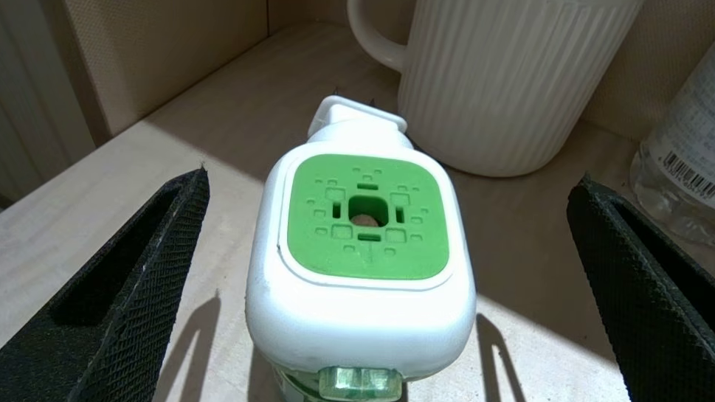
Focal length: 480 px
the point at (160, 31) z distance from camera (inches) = 9
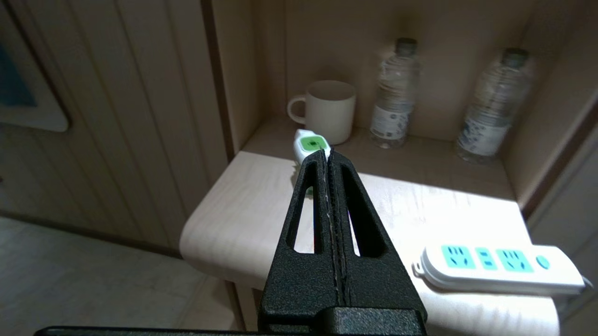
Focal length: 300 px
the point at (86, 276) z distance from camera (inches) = 47
